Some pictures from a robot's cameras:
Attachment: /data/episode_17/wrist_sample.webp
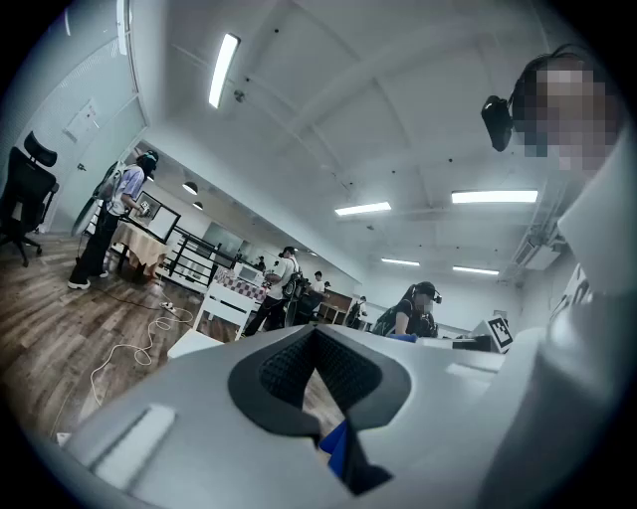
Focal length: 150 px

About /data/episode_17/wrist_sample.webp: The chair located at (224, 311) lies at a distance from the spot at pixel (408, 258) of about 5.48 meters.
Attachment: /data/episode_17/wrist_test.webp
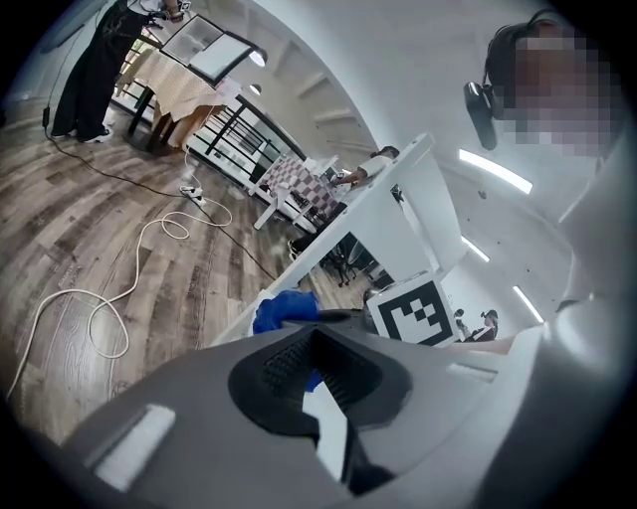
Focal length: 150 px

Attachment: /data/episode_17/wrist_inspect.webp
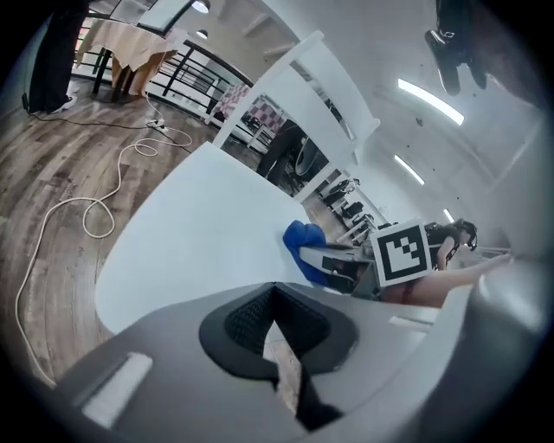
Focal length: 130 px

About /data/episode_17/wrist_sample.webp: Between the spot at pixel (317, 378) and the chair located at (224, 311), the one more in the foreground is the chair located at (224, 311).
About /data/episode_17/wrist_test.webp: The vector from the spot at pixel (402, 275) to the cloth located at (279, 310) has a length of 0.29 meters.
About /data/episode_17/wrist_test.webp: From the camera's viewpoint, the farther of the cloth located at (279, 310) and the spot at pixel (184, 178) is the spot at pixel (184, 178).
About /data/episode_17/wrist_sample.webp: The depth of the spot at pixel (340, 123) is 2.10 meters.
